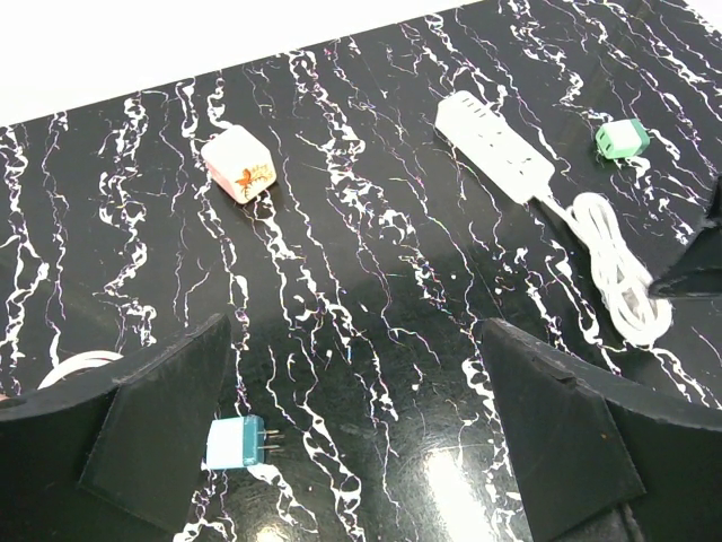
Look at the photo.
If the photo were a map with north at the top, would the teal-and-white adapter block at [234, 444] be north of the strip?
no
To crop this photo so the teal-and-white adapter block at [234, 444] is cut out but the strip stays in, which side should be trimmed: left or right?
left
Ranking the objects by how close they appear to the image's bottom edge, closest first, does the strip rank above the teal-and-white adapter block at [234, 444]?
no
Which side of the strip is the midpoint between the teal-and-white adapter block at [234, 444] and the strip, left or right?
left
